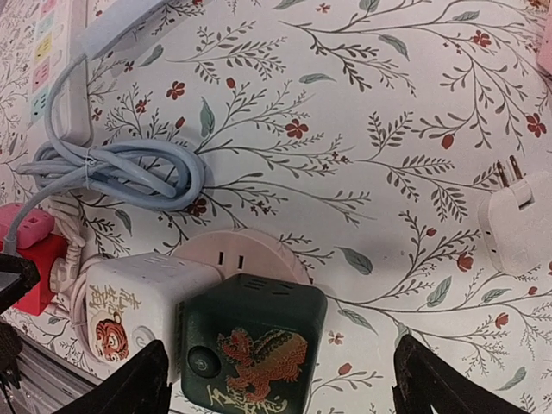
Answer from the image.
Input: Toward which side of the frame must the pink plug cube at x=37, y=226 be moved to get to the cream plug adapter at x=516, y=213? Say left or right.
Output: Right.
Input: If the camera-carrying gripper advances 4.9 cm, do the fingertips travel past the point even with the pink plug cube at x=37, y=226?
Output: No.
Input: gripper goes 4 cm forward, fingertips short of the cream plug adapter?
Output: Yes.
